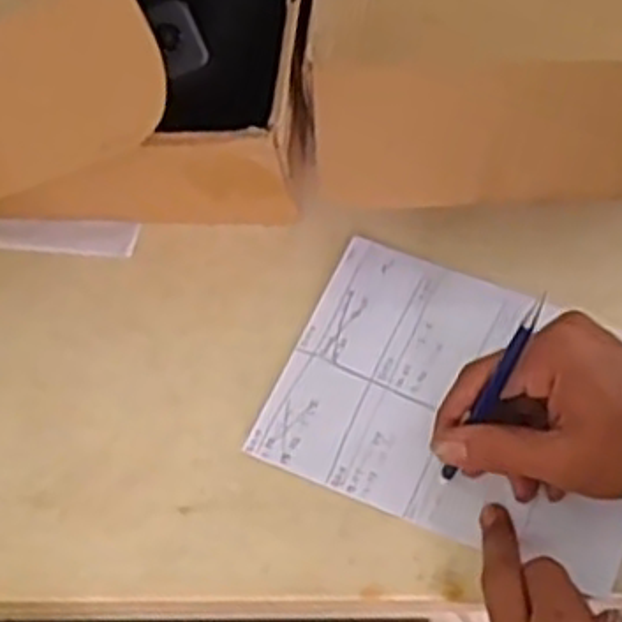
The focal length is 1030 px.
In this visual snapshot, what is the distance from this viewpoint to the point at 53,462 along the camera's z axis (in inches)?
23.32

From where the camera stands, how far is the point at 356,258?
0.619 meters

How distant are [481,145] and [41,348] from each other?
0.282 metres

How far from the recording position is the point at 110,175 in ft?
1.955

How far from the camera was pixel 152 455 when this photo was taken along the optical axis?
23.02 inches

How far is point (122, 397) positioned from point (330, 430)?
12.2cm

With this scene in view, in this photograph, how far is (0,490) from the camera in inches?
23.13

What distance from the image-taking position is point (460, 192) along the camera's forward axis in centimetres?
56.3

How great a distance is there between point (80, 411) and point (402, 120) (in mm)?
245

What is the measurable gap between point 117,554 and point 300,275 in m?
0.186

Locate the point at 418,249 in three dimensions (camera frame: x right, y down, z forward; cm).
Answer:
(6.5, -3.7, 61.1)

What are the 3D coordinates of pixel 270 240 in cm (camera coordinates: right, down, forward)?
(-2.4, -4.4, 63.3)

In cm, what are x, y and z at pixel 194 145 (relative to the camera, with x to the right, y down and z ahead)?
(-6.2, -9.0, 56.0)

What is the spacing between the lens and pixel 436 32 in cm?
56.4

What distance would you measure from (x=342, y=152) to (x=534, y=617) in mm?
261

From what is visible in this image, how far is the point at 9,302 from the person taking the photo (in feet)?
2.089

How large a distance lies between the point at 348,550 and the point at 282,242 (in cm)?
19.1

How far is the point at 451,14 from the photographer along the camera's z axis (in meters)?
0.572

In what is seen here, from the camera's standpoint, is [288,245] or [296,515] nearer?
[296,515]

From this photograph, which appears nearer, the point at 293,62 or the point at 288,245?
the point at 293,62
